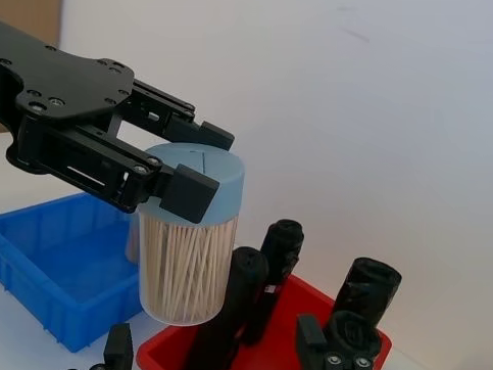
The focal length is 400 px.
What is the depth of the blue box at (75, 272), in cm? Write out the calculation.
True size ~ 16.0 cm
Edges: (8, 290), (126, 259)
Size in the image = sqrt((126 - 8)**2 + (290 - 259)**2) = 122 px
Depth = focal length * true size / size in the image = 400 * 16.0 / 122 = 52.5 cm
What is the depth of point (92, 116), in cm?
16.0
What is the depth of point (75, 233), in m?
0.555
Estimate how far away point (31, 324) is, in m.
0.424
